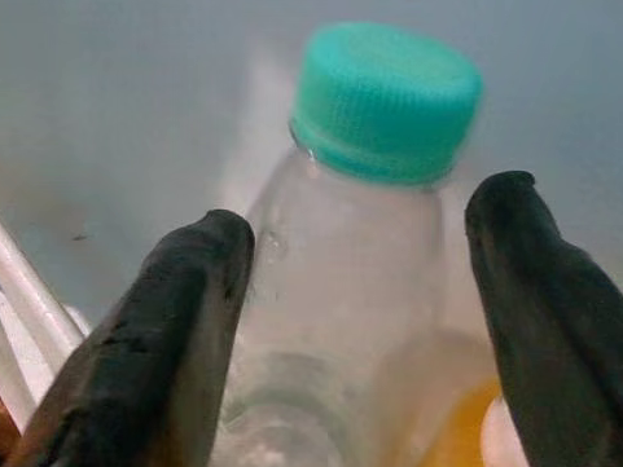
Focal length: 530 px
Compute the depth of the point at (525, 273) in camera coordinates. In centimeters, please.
around 7.5 cm
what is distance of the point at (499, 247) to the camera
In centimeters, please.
around 8.3 cm
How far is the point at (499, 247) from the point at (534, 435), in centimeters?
around 2.8 cm
